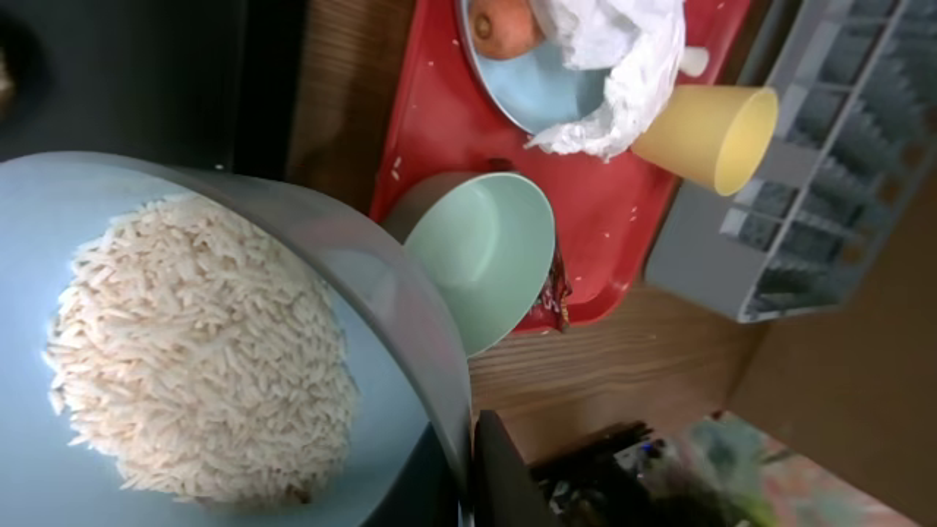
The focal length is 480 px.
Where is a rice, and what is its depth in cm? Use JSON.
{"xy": [202, 387], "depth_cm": 10.7}
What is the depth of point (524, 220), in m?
0.303
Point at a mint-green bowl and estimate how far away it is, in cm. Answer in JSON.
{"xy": [470, 221], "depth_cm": 31.0}
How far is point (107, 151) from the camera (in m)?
0.184
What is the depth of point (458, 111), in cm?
27.5
